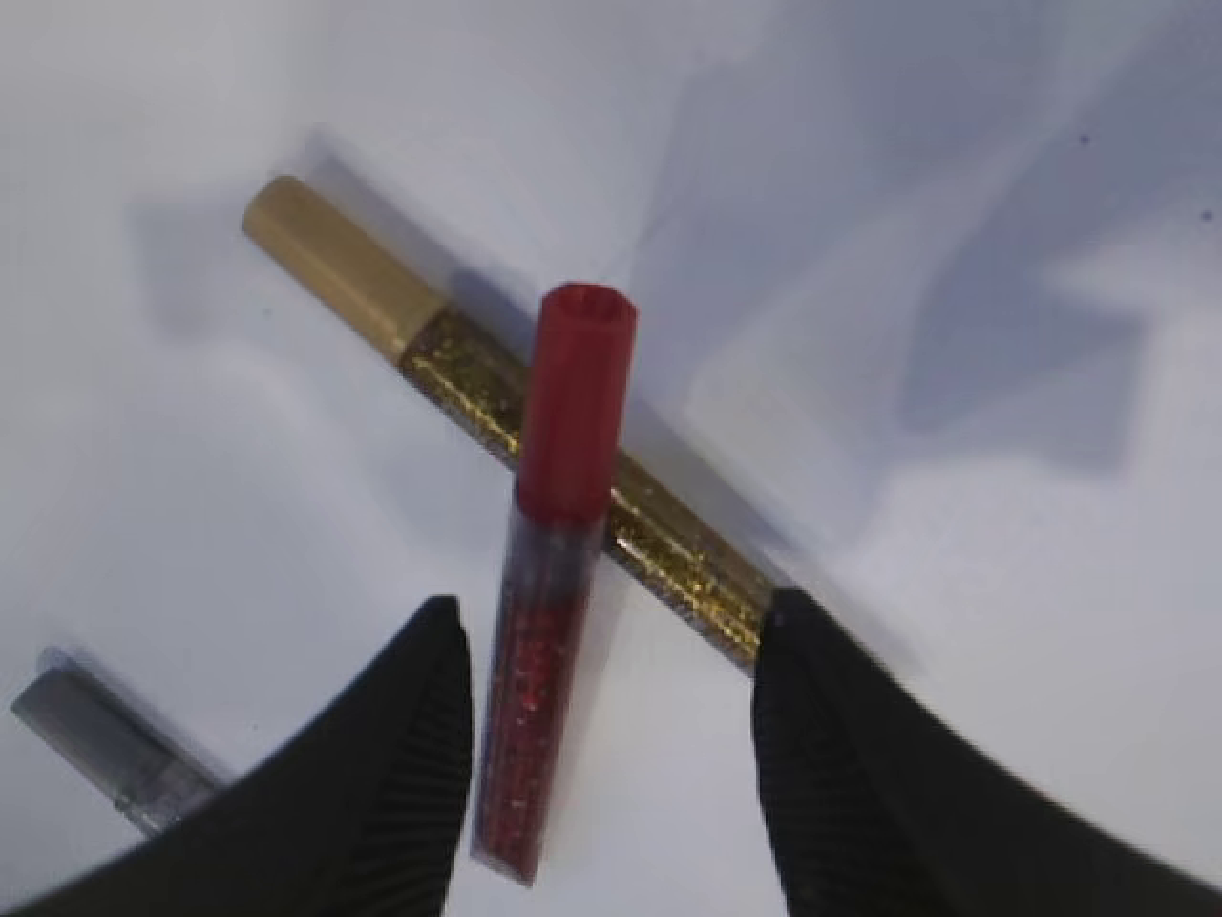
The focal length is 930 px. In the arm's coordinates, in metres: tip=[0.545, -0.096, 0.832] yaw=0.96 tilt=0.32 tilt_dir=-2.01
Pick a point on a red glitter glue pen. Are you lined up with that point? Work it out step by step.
Red glitter glue pen: pixel (548, 572)
Where the gripper would land: (660, 500)
Offset right in the picture ~ -0.013 m
Offset up in the picture ~ -0.006 m
Picture right, in the arm's axes = (cos(yaw), sin(yaw)) = (cos(0.96), sin(0.96)) = (0.574, 0.819)
Picture up, in the arm's axes = (-sin(yaw), cos(yaw)) = (-0.819, 0.574)
Move = offset right * picture right + offset up * picture up = -0.013 * (0.574, 0.819) + (-0.006) * (-0.819, 0.574) = (-0.003, -0.014) m
Goal = tip + move = (0.545, -0.096) + (-0.003, -0.014) = (0.542, -0.110) m
Length of the move = sqrt((-0.003)**2 + (-0.014)**2) = 0.014 m
Lined up (within 0.02 m)? 0.014 < 0.02, so yes
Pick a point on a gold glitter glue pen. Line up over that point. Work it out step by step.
Gold glitter glue pen: pixel (499, 390)
Where the gripper would land: (660, 500)
Offset right in the picture ~ -0.026 m
Offset up in the picture ~ 0.016 m
Picture right, in the arm's axes = (cos(yaw), sin(yaw)) = (cos(0.96), sin(0.96)) = (0.574, 0.819)
Picture up, in the arm's axes = (-sin(yaw), cos(yaw)) = (-0.819, 0.574)
Move = offset right * picture right + offset up * picture up = -0.026 * (0.574, 0.819) + 0.016 * (-0.819, 0.574) = (-0.028, -0.012) m
Goal = tip + move = (0.545, -0.096) + (-0.028, -0.012) = (0.517, -0.108) m
Length of the move = sqrt((-0.028)**2 + (-0.012)**2) = 0.030 m
Lined up already (within 0.02 m)? 0.030 >= 0.02, so no
